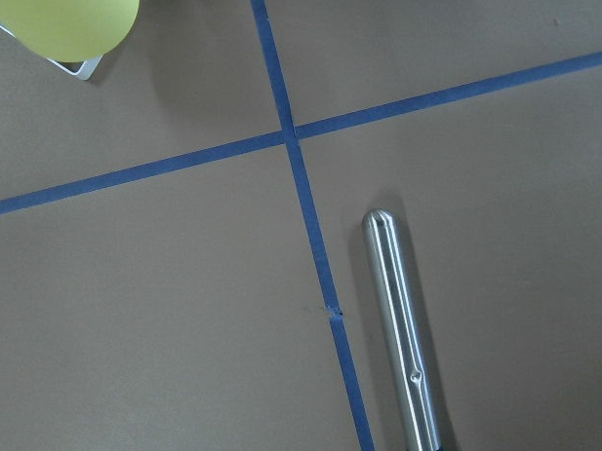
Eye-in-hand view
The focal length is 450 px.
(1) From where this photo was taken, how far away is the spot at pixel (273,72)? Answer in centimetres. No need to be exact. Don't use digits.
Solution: Thirty-three centimetres.
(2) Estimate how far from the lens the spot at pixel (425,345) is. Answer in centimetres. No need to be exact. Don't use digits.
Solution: Thirty-four centimetres.
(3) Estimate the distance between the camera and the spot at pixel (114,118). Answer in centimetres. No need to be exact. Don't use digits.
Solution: Thirty-three centimetres.
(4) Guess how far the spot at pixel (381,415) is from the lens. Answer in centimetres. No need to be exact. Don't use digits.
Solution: Thirty-four centimetres.
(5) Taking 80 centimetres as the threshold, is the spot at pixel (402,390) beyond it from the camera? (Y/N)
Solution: N.
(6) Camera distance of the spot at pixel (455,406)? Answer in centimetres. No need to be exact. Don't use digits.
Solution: Thirty-four centimetres.
